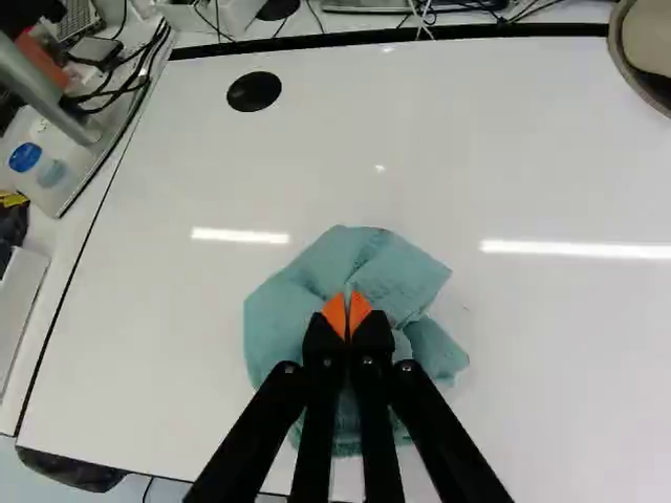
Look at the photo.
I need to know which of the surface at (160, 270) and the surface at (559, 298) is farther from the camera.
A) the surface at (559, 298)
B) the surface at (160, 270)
B) the surface at (160, 270)
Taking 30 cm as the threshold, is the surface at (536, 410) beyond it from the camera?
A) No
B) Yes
A) No
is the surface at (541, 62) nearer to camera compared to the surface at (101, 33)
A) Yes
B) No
A) Yes
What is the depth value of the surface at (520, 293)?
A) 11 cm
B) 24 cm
B) 24 cm
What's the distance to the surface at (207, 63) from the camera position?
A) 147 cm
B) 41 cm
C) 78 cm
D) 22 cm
B) 41 cm
